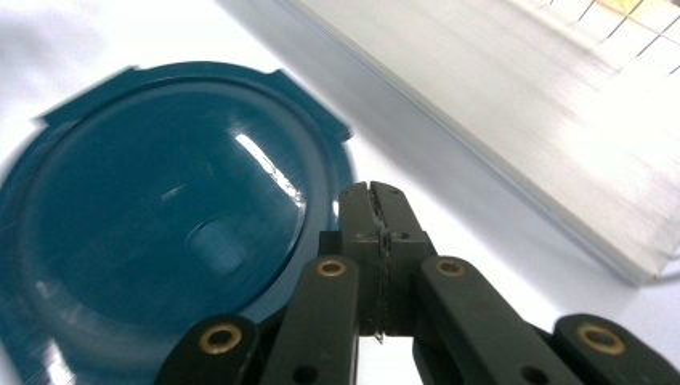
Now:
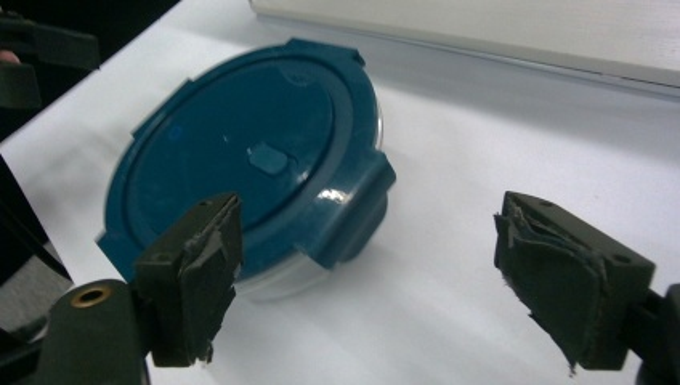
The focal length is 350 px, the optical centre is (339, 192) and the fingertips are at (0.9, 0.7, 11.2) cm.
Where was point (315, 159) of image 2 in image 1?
[272, 272]
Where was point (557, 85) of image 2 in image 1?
[512, 202]
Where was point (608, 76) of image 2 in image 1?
[554, 213]
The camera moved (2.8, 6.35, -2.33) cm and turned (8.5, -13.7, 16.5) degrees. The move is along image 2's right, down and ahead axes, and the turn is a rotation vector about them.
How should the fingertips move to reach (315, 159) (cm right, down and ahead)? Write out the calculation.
Match in image 1: (272, 272)
Lens distortion: small
With the camera's turn undone = (272, 272) rotated by (-8.5, 13.7, -16.5) degrees = (388, 332)
Shift in y = 332 - 159 = 173 px
Pixels from centre = 332 - 192 = 140 px
Depth = (focal length · move down - pixels from centre · move ahead) / shift = (350 · 6.35 - 140 · (-2.33)) / 173 = (2222.5 - (-326.2)) / 173 = 2548.7 / 173 = 14.7 cm
Right of the camera = (x - centre x) · depth / focal length = (315 - 339) · 14.7 / 350 = -1.0 cm
Down from the camera = (y - centre y) · depth / focal length = (159 - 192) · 14.7 / 350 = -1.4 cm
From the fingertips = (right, down, depth) - fingertips = (-1.0, -1.4, 14.7) - (0.9, 0.7, 11.2) = (-1.9, -2.1, 3.5) cm
Between the fingers? no
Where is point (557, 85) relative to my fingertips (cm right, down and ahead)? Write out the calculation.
Match in image 1: (512, 202)
Lens distortion: small
With the camera's turn undone = (512, 202) rotated by (-8.5, 13.7, -16.5) degrees = (636, 188)
Shift in y = 188 - 85 = 103 px
Pixels from centre = 188 - 192 = -4 px
Depth = (focal length · move down - pixels from centre · move ahead) / shift = (350 · 6.35 - (-4) · (-2.33)) / 103 = (2222.5 - 9.32) / 103 = 2213.18 / 103 = 21.5 cm
Right of the camera = (x - centre x) · depth / focal length = (557 - 339) · 21.5 / 350 = 13.4 cm
Down from the camera = (y - centre y) · depth / focal length = (85 - 192) · 21.5 / 350 = -6.6 cm
From the fingertips = (right, down, depth) - fingertips = (13.4, -6.6, 21.5) - (0.9, 0.7, 11.2) = (12.5, -7.3, 10.3) cm
Between the fingers? no
